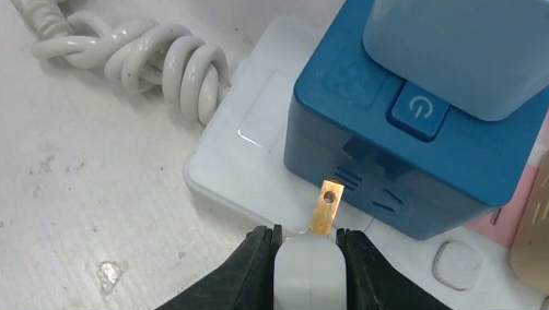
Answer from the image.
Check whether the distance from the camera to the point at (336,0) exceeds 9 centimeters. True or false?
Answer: true
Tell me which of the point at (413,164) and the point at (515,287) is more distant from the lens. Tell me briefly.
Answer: That would be the point at (515,287).
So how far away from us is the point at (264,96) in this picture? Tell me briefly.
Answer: It's 17.8 centimeters away.
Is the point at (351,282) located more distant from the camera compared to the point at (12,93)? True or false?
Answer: false
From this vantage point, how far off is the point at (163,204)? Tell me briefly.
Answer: I'd estimate 19.6 centimeters.
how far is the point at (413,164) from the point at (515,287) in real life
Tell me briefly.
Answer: ~8.3 centimeters
